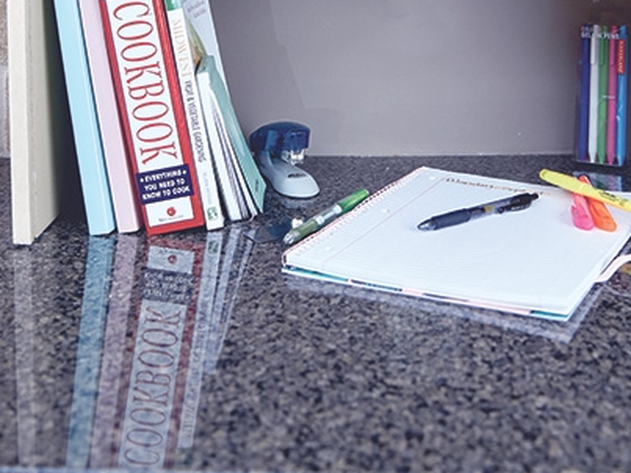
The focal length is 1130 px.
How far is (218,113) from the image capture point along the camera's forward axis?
107 cm

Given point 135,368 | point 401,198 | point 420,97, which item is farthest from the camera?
point 420,97

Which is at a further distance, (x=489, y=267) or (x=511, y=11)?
(x=511, y=11)

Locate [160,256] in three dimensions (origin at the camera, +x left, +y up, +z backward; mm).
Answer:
(139, -18, -1016)

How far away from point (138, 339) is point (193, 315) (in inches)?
2.4

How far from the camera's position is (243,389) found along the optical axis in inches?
28.4

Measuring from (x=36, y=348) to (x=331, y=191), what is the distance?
1.58 feet

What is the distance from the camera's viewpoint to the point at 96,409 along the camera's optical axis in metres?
0.70

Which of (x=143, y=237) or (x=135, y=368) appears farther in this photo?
(x=143, y=237)

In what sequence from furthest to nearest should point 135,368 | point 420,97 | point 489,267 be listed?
point 420,97, point 489,267, point 135,368

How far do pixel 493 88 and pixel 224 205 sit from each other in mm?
392

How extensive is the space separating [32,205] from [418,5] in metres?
0.52

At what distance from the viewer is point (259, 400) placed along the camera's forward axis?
27.8 inches

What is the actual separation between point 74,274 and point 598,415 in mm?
475

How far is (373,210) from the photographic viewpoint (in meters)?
1.08

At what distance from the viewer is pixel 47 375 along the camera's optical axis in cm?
75

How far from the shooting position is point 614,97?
4.11ft

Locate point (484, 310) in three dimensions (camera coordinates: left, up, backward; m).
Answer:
(-0.13, -0.06, -0.85)

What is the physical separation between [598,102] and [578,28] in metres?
0.10

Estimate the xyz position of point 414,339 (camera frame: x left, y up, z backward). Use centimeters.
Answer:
(-7, -7, -80)

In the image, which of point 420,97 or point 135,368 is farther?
point 420,97

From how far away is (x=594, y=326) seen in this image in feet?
2.70

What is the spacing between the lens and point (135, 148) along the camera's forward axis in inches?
41.4
